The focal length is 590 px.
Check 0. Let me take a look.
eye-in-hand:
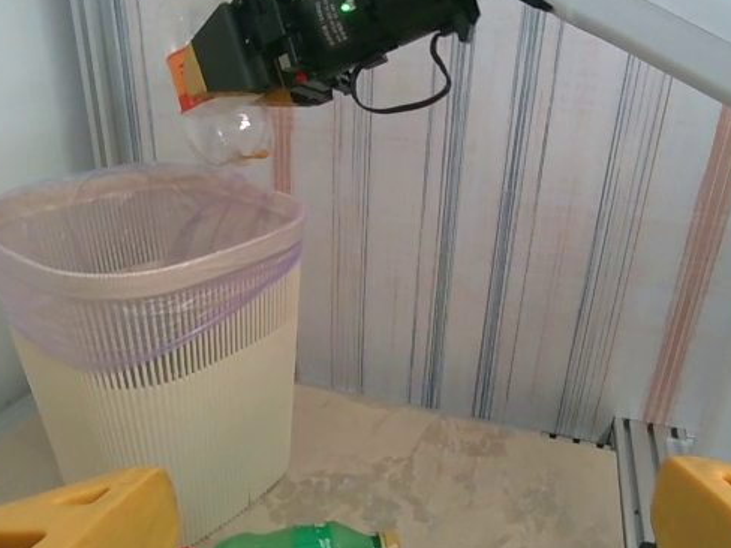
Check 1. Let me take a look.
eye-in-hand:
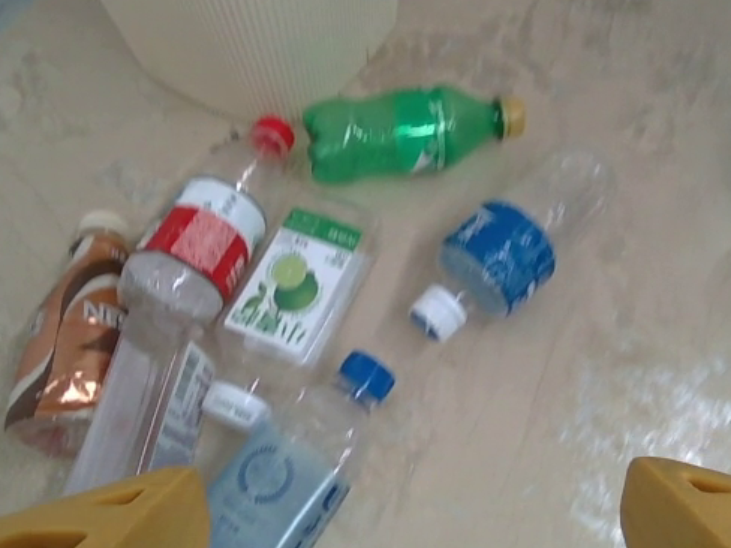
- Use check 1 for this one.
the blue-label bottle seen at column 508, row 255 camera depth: 0.347 m.
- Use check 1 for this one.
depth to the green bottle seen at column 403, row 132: 0.408 m.
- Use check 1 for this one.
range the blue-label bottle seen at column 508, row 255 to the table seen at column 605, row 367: 0.103 m.
